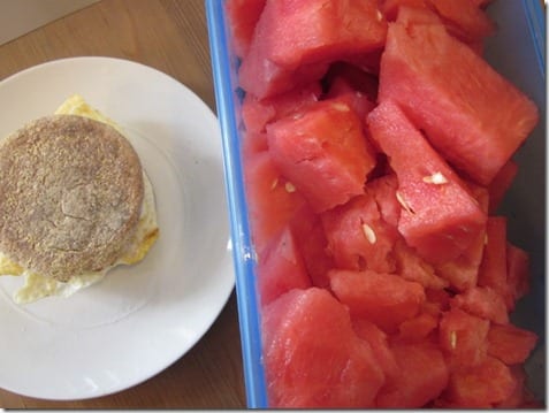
the watermelon chunk at <455, 99> end-to-end length:
85 mm
the watermelon chunk at <455, 99> camera range:
438 mm
